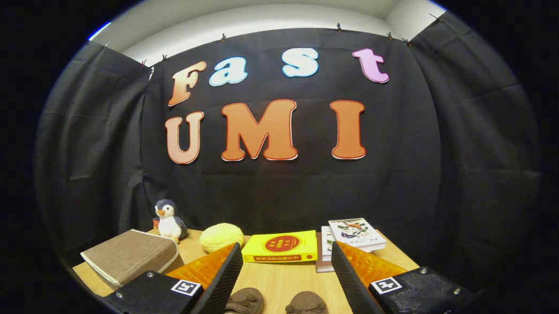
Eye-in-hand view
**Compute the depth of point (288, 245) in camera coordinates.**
495 millimetres

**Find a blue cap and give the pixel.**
This photo doesn't show any blue cap.

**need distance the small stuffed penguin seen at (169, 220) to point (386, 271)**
772 millimetres

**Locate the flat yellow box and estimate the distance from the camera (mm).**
(280, 247), 490 millimetres

